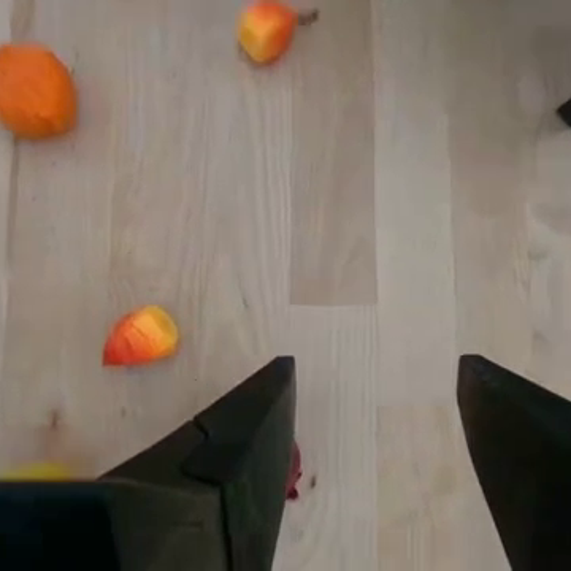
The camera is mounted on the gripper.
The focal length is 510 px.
Input: what's the forward distance to the longer red-orange-yellow fruit @ (141, 341) from the fingertips along the approach axis
Output: Roughly 0.120m
Input: Before grasping the longer red-orange-yellow fruit @ (141, 341), should you move the gripper right? (yes/no)
Output: No
